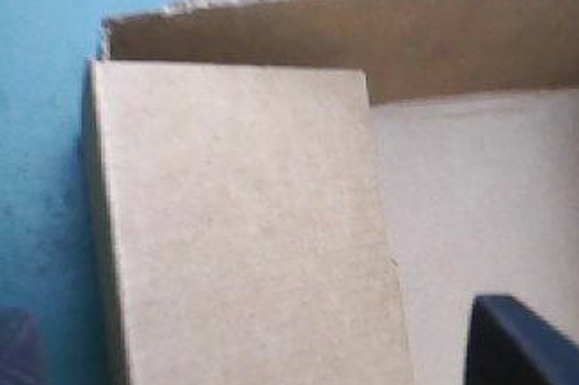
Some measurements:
Query: how much further forward from the fingertips to the box near column 494, row 160
Answer in centimetres. Number only.
Result: 22.3
Query: Compared with the jaws, is the box near column 494, row 160 on the left or the right?
Result: right
